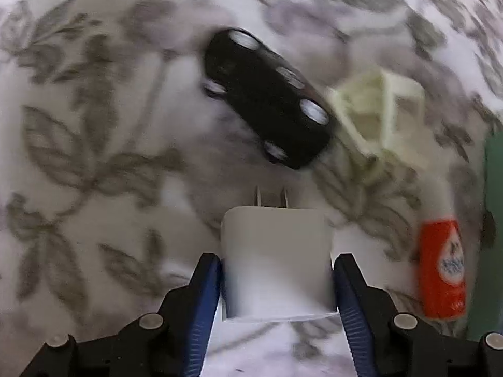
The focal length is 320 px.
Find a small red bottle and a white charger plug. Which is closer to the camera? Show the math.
Small red bottle: pixel (442, 265), depth ≈ 13.8 cm
White charger plug: pixel (276, 255), depth ≈ 11.0 cm
Comparison: 11.0 < 13.8
Closer to the camera: white charger plug
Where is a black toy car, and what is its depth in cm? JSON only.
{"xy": [268, 97], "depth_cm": 12.8}
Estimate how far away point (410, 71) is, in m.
0.180
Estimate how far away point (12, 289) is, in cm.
10.7
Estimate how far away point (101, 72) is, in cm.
13.9
